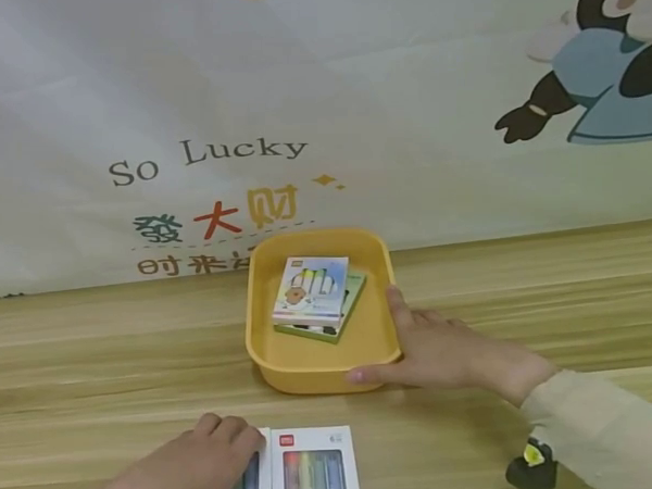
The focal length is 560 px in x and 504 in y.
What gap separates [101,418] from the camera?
0.578m

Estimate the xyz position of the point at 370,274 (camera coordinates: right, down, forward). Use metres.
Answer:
(0.053, 0.042, 0.722)

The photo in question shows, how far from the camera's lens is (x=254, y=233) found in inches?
27.82

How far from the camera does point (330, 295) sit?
686 millimetres

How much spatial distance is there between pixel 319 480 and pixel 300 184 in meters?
0.351

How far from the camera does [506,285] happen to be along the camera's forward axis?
0.721 meters

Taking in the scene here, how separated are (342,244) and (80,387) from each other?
1.238ft

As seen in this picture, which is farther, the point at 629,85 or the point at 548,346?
the point at 548,346

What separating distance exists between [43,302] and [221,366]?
313mm

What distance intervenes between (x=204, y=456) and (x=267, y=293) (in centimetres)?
29.3

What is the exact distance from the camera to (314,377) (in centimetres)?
59.4

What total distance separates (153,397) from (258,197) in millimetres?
286

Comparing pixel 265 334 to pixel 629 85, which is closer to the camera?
pixel 629 85

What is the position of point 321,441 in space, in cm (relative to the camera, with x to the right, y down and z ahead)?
(-0.3, 21.2, 53.7)

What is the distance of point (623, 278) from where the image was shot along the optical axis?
72.0 centimetres

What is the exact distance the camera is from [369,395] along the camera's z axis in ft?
1.940

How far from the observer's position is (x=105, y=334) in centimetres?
70.0

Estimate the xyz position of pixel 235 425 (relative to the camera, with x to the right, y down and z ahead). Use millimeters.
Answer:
(-83, 189, 509)

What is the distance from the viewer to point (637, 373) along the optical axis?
23.88 inches

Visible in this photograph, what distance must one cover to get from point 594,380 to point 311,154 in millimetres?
341
